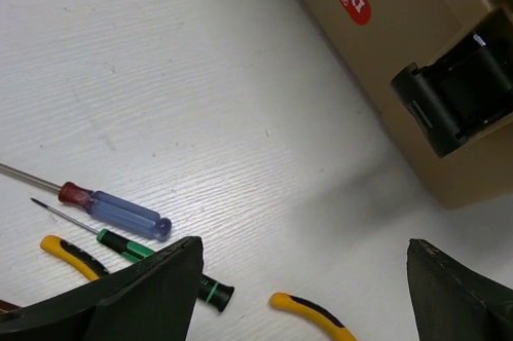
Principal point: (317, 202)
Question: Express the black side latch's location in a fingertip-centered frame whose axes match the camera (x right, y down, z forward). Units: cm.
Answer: 7.7, -7.1, 5.7

